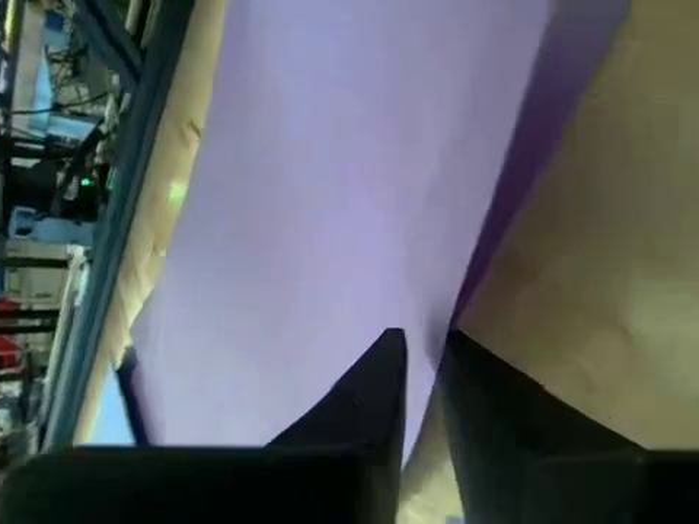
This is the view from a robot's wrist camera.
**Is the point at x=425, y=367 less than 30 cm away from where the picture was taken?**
yes

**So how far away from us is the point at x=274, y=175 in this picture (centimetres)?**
23.3 cm, roughly.

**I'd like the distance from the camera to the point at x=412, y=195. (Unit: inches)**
Somewhere near 6.3 in.

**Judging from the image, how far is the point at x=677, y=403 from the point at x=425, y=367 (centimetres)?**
Around 6.9 cm.

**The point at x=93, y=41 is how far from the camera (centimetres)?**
About 32.4 cm.

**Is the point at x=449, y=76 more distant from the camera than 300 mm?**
no

